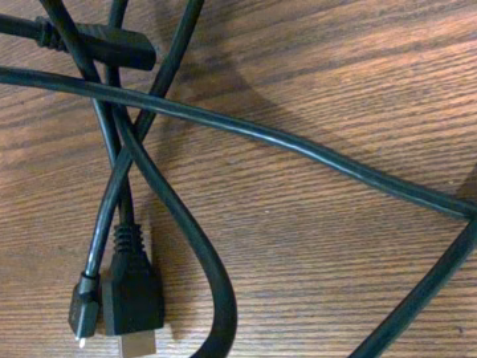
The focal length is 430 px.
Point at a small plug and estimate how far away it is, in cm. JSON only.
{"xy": [82, 316], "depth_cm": 17.8}
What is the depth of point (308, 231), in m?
0.15
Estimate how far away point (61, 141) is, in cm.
20.2
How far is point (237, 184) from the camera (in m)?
0.16
